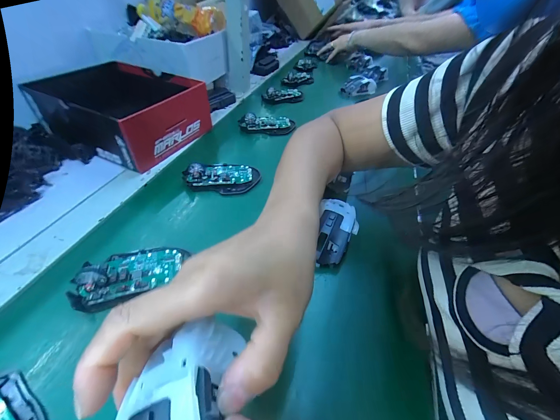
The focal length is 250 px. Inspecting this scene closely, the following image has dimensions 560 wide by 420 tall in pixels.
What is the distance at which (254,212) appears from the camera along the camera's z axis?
408mm

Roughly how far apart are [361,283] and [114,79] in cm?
60.2

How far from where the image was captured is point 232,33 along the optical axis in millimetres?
555

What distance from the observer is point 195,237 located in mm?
395

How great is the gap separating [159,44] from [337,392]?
0.635 m

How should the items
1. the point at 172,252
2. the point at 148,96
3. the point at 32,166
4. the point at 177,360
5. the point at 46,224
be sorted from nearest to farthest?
1. the point at 177,360
2. the point at 172,252
3. the point at 46,224
4. the point at 32,166
5. the point at 148,96

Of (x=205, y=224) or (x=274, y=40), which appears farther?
(x=274, y=40)

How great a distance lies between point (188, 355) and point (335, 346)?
8.65 inches

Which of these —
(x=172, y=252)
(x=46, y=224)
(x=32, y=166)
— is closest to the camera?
(x=172, y=252)

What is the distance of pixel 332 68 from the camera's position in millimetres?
850

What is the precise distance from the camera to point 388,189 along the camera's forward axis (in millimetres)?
390

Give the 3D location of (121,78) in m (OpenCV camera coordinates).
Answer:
(-0.323, -0.268, 0.519)

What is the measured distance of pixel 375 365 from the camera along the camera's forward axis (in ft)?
0.932

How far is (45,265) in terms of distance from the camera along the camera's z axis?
0.931 ft

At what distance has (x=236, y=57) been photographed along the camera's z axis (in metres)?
0.608

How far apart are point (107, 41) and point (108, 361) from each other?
69.2cm

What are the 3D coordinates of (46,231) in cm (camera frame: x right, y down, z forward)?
(-29.2, 2.6, 31.9)

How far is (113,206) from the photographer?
0.354 m

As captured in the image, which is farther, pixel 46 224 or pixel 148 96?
pixel 148 96

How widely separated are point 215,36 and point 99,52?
27.0 centimetres

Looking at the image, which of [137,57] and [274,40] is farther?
[274,40]

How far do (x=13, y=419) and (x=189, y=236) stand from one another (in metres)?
0.240

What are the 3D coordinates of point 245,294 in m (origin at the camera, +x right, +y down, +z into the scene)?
(-0.018, 0.044, 0.133)
